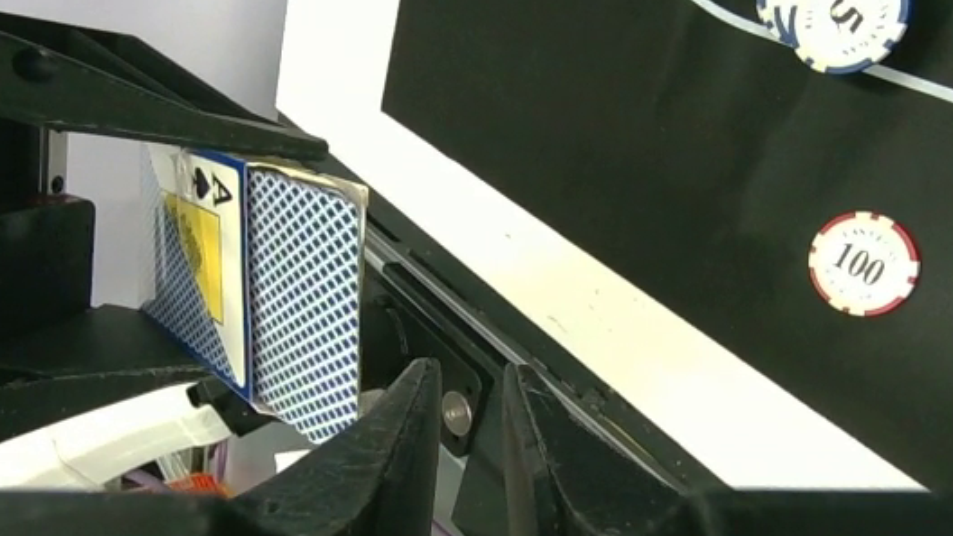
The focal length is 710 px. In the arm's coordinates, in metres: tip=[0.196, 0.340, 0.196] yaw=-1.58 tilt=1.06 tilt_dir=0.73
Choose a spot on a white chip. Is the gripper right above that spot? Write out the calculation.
White chip: pixel (863, 257)
Spot straight below the gripper: (860, 284)
Error right in the image ~ 0.000 m
Error up in the image ~ 0.010 m
Image right, in the arm's axes = (cos(yaw), sin(yaw)) = (cos(-1.58), sin(-1.58)) = (-0.009, -1.000)
Image up, in the arm's axes = (-sin(yaw), cos(yaw)) = (1.000, -0.009)
Move = error right * image right + error up * image up = 0.000 * (-0.009, -1.000) + 0.010 * (1.000, -0.009) = (0.010, 0.000) m
Goal = tip + move = (0.196, 0.340) + (0.010, 0.000) = (0.206, 0.340) m
Distance to move = sqrt(0.010**2 + 0.000**2) = 0.010 m
Lined up (within 0.02 m)? 0.010 < 0.02, so yes
